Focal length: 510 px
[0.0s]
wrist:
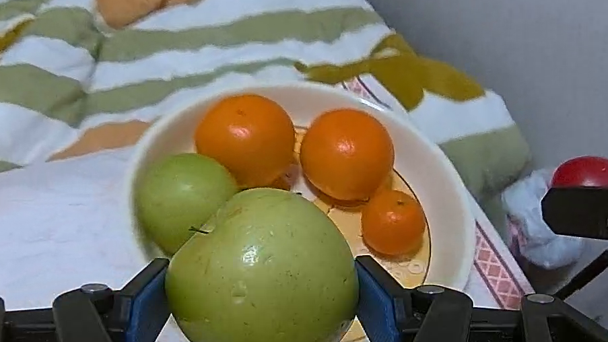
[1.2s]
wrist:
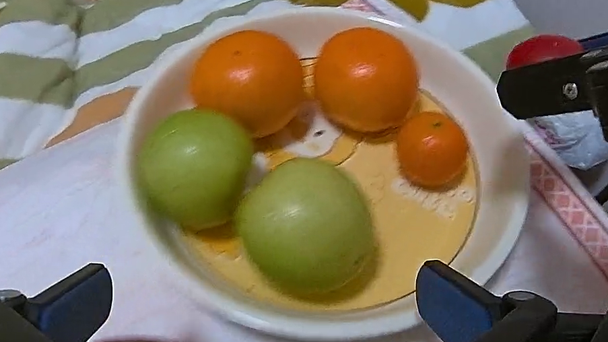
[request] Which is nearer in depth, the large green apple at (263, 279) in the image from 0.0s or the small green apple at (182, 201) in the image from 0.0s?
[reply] The large green apple.
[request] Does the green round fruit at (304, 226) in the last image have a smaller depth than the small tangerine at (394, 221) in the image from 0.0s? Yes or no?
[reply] Yes.
